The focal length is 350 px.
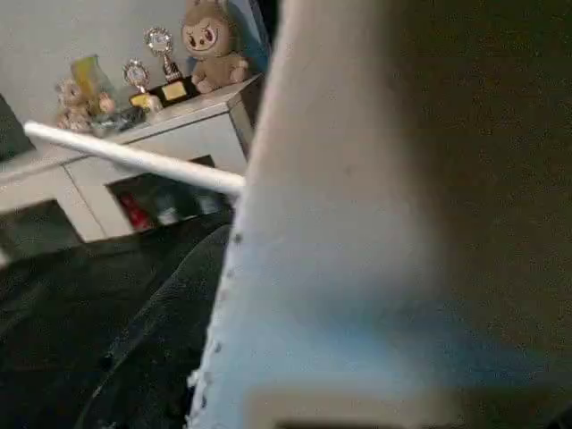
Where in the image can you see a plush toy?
[209,41]

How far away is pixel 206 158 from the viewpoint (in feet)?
2.289
